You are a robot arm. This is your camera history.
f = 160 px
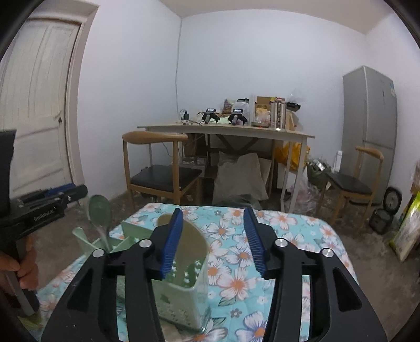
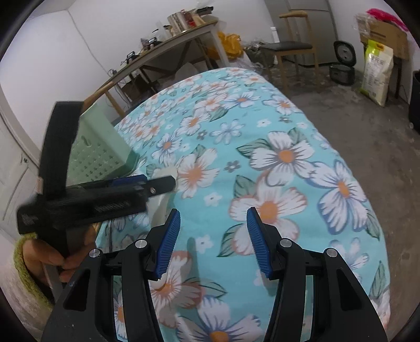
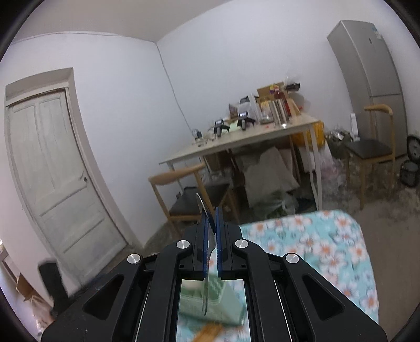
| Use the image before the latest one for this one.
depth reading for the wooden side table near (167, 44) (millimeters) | 713 |
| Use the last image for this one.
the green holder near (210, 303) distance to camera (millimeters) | 191 |
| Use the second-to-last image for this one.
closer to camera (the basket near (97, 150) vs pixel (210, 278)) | pixel (210, 278) |
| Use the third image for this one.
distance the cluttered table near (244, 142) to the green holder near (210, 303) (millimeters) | 892 |
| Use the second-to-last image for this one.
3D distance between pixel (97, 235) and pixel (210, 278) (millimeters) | 210 |
